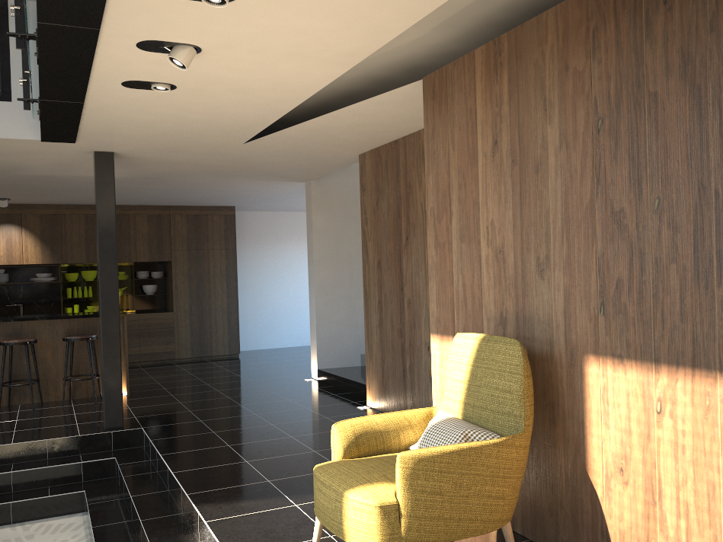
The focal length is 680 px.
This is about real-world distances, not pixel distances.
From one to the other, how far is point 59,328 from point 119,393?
6.99ft

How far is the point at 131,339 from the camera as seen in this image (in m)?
11.3

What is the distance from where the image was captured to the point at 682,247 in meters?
2.66

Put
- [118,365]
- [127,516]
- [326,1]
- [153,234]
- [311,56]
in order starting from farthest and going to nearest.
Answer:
[153,234] → [118,365] → [127,516] → [311,56] → [326,1]

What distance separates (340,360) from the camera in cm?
917

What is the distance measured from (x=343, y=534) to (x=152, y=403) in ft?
17.8

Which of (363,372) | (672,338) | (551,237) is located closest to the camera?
(672,338)

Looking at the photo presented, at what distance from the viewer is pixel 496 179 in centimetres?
373

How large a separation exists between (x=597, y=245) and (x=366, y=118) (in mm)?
2890

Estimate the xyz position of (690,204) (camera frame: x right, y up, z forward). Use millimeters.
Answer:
(1270, 257, 2626)

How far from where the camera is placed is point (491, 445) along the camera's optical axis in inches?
118

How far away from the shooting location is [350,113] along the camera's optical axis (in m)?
5.35

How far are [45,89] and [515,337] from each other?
3.30 metres

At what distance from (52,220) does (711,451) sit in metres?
10.4

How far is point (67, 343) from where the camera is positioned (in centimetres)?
787

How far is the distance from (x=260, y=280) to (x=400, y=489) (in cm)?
1055

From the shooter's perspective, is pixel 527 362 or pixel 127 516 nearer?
pixel 527 362

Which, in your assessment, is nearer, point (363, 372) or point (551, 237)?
point (551, 237)

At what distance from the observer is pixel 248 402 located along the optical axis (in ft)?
25.1

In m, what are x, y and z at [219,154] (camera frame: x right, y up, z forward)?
(-1.45, 1.19, 6.89)

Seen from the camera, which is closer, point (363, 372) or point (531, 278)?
point (531, 278)

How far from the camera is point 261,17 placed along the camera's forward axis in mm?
3284

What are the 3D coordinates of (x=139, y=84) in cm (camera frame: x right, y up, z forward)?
(-142, 120, 432)
